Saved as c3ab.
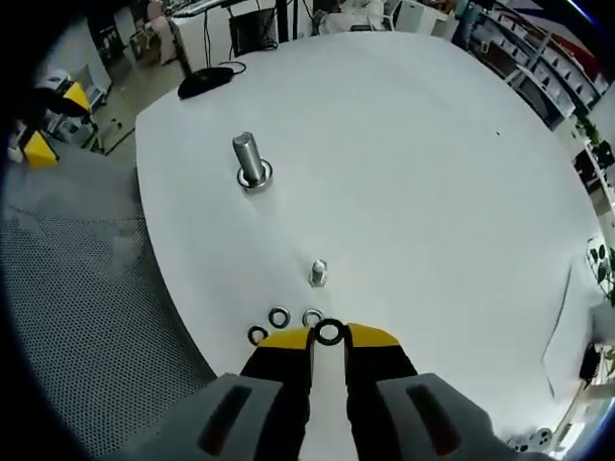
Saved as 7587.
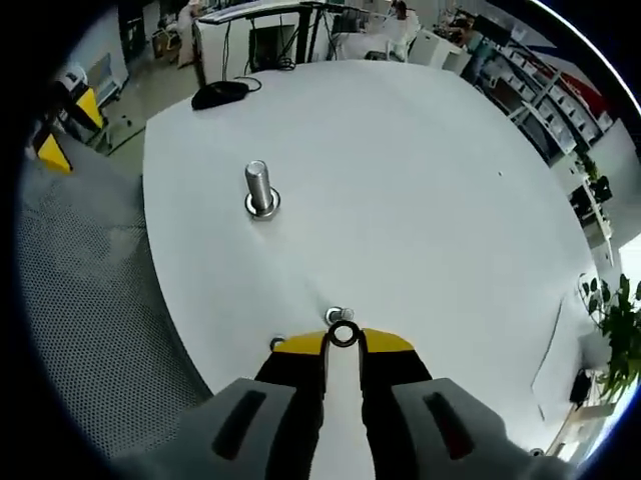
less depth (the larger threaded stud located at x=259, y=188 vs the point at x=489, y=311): The larger threaded stud located at x=259, y=188.
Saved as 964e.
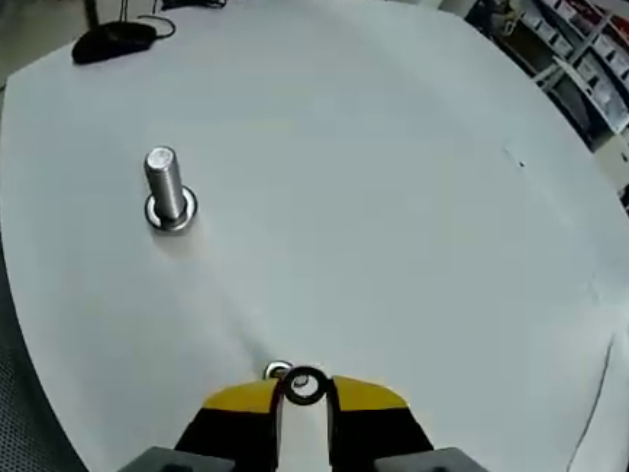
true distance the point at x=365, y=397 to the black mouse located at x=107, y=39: 417 millimeters.
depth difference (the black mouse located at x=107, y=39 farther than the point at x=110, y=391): 106 millimeters.
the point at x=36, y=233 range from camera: 162 millimeters.
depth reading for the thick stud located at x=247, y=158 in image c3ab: 174 millimeters.
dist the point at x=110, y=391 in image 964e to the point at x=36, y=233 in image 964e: 134 millimeters.
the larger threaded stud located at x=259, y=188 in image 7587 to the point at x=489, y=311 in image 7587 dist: 305 millimeters.
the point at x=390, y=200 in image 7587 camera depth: 248 millimeters.
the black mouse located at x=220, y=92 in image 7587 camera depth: 267 millimeters.
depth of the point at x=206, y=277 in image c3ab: 188 millimeters.
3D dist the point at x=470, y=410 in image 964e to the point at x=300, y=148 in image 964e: 266 millimeters.
